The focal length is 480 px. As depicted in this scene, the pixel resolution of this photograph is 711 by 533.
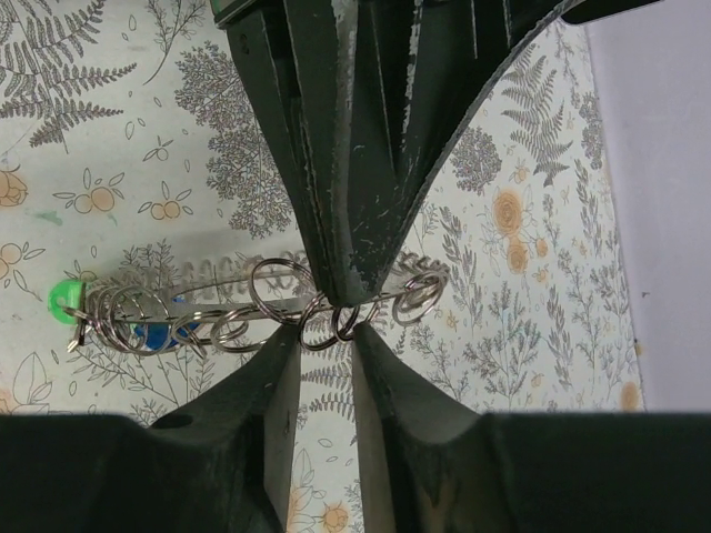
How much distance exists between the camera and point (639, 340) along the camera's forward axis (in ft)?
1.938

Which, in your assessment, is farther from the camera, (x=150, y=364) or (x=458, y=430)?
(x=150, y=364)

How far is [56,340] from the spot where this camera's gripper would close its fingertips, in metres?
0.168

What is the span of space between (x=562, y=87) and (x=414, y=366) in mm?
328

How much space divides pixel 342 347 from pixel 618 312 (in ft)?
1.216

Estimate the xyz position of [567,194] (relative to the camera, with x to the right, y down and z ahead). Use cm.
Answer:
(21.3, -7.2, 49.6)

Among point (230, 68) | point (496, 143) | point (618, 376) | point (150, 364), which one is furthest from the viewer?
point (618, 376)

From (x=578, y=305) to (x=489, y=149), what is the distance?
0.197 m

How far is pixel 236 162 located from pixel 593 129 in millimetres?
411

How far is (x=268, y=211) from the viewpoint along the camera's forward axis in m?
0.305

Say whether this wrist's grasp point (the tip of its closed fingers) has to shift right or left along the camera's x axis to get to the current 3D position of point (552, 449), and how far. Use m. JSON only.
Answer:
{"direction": "right", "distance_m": 0.023}

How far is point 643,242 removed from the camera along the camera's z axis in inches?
22.30

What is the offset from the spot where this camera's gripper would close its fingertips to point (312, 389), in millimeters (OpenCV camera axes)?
(-20, 63, 173)

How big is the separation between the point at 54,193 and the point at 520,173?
377mm

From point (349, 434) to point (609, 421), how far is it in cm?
32.3

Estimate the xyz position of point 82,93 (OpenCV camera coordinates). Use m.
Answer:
(-0.143, -0.091, 0.243)

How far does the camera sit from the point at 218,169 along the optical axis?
0.938ft

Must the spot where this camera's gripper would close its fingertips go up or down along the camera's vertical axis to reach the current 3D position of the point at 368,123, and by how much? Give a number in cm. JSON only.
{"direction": "up", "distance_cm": 5.6}

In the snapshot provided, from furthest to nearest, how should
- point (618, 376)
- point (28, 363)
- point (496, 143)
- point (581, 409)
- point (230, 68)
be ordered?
point (618, 376), point (581, 409), point (496, 143), point (230, 68), point (28, 363)

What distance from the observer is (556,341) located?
1.580 feet

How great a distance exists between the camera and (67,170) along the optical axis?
239 millimetres

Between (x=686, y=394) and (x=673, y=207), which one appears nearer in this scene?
(x=673, y=207)

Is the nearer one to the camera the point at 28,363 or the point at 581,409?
the point at 28,363

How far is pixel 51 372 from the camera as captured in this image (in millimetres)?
233

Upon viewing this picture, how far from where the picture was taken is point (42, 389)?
0.231 metres

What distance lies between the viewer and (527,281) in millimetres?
456

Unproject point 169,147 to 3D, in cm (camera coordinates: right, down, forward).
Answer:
(-10.7, -6.8, 26.9)
